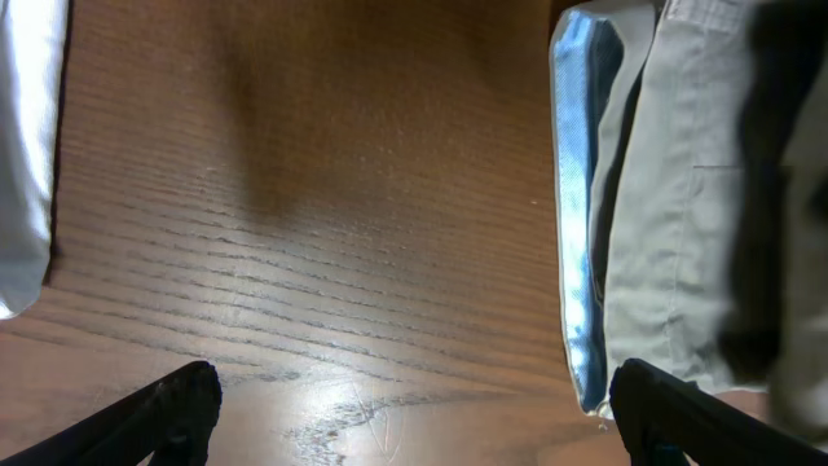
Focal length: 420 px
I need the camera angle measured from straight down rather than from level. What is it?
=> 18°
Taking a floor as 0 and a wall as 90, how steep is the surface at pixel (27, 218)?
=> 30°
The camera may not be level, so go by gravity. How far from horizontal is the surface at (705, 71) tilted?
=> 3°
